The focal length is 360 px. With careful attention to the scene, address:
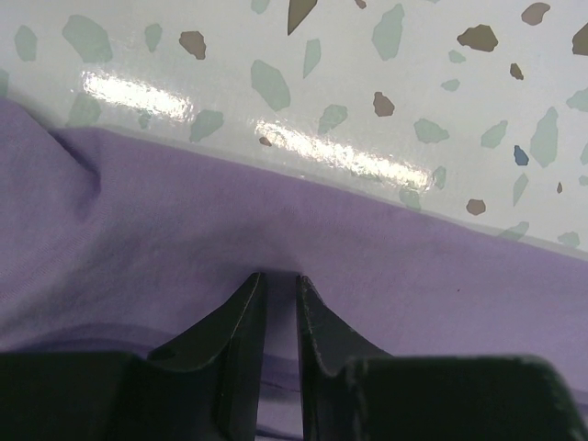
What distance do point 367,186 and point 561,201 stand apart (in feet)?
0.338

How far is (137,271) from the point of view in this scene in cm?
14.2

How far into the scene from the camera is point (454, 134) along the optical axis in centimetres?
15.9

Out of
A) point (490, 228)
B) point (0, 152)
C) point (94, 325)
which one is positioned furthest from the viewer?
point (490, 228)

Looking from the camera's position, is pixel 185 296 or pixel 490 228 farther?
pixel 490 228

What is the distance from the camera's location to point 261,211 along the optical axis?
14.4 cm

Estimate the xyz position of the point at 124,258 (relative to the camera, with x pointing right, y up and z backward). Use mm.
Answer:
(-68, -14, -139)

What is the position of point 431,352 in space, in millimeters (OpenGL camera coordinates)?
(65, -64, -176)

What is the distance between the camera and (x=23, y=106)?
0.126 m

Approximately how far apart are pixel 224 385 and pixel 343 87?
0.402ft

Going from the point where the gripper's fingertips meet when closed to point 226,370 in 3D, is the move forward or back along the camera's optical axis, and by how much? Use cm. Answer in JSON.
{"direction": "back", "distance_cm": 8.2}

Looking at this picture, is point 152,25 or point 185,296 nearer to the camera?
point 152,25

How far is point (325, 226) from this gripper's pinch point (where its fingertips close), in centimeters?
3.0

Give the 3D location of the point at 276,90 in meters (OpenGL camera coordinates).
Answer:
(-0.009, 0.052, -0.141)

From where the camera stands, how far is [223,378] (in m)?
0.062

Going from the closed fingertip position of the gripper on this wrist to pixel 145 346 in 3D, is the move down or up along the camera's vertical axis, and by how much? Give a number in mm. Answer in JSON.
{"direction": "down", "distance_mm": 28}

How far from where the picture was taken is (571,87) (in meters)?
0.166

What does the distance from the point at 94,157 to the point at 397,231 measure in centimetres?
12.5

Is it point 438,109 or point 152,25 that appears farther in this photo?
point 438,109

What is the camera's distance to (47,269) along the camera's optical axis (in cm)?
13.2

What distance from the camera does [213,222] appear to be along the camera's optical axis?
142 mm

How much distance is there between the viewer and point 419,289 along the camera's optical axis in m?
0.167

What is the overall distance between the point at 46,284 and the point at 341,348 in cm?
11.8

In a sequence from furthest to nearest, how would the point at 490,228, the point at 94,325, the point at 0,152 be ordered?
the point at 490,228 > the point at 94,325 > the point at 0,152

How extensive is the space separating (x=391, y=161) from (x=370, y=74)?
1.45 inches

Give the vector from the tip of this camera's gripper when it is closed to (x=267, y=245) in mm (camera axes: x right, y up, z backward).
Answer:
(-5, 15, -2)

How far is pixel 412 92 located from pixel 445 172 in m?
0.038
